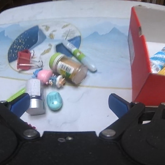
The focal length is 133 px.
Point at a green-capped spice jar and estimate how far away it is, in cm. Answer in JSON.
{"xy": [68, 68], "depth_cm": 27.2}
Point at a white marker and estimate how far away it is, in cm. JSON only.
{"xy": [80, 56], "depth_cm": 32.4}
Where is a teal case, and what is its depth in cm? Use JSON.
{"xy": [54, 100], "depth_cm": 25.0}
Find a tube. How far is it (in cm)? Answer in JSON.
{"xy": [161, 58], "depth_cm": 26.7}
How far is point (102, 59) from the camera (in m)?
0.329
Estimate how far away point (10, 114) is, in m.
0.070
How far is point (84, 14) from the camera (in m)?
0.489
